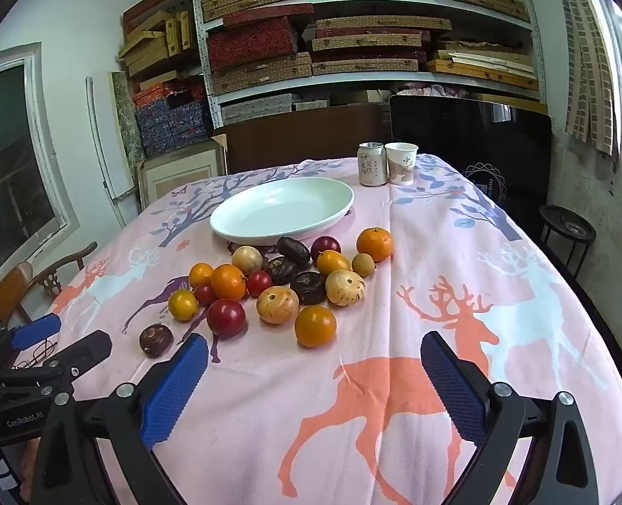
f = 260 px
Order the spot at (187, 391) and the spot at (471, 315) by distance to the camera: which is closest?
spot at (187, 391)
Order the spot at (361, 61) and the spot at (253, 229) by distance to the camera: which is closest?
spot at (253, 229)
Order the spot at (526, 240) and the spot at (350, 409) by distance to the camera: which is closest?
spot at (350, 409)
Work out how far the spot at (521, 266) is from the camera's viewpoint. Report lengths in cm. Number only.
26.2
distance from the spot at (361, 61) to the spot at (350, 409) in cm? Number only.
137.5
